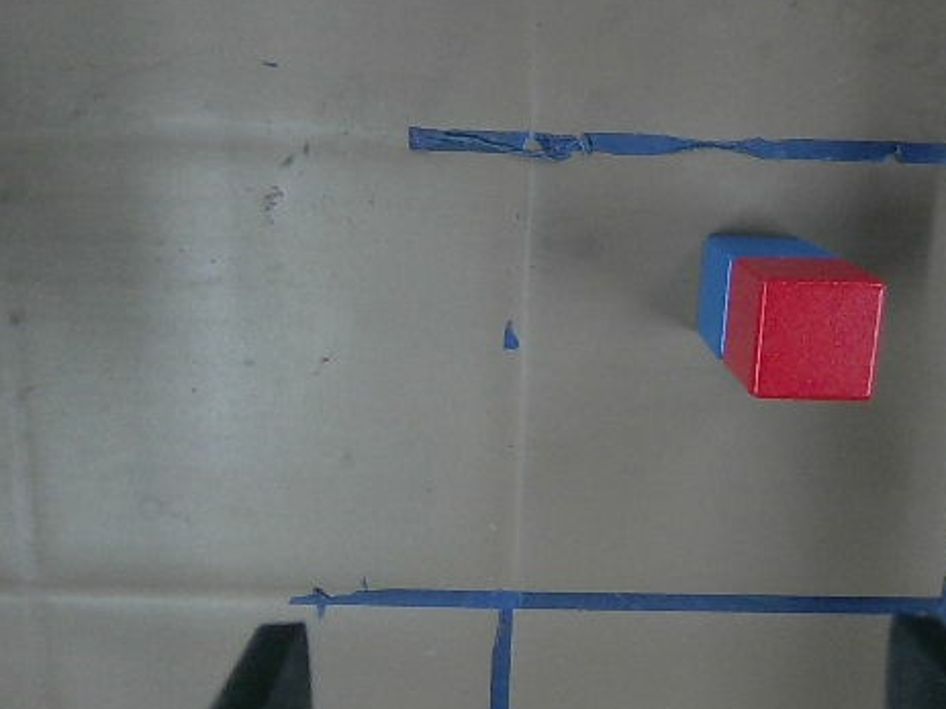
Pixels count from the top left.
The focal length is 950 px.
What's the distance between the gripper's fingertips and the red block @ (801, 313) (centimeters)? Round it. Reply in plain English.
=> Straight-line range from the fingertips to the red block @ (801, 313): 23 centimeters.
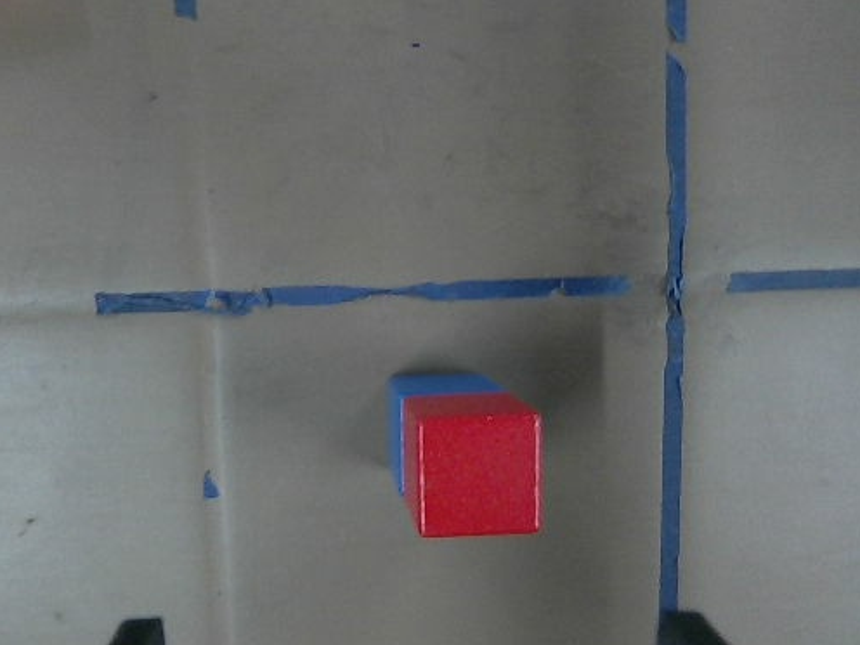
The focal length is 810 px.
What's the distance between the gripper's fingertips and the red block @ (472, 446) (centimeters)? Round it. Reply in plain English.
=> Straight-line range from the fingertips to the red block @ (472, 446): 16 centimeters.
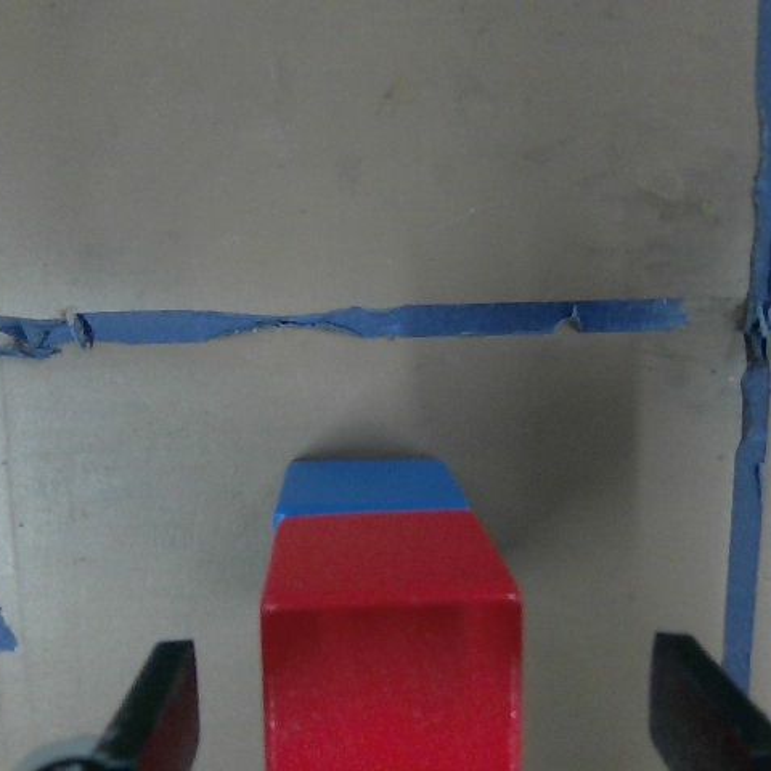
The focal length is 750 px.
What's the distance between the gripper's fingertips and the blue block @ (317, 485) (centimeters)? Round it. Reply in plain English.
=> Straight-line range from the fingertips to the blue block @ (317, 485): 6 centimeters.
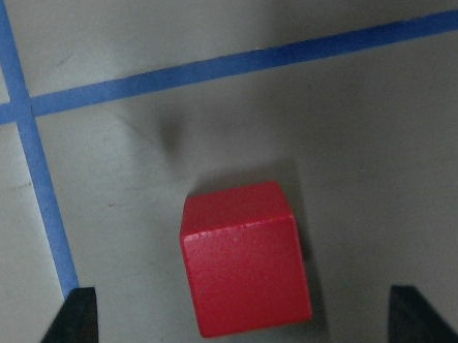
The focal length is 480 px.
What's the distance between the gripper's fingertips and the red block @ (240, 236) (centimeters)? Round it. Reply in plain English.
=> Straight-line range from the fingertips to the red block @ (240, 236): 4 centimeters.
